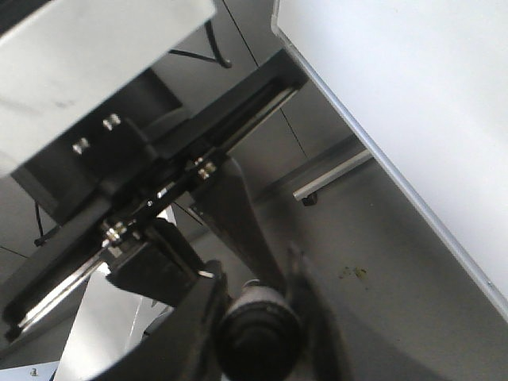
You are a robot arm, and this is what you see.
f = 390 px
Q1. How far is the whiteboard at pixel (x=413, y=71) from where the fingertips are?
A1. ~396mm

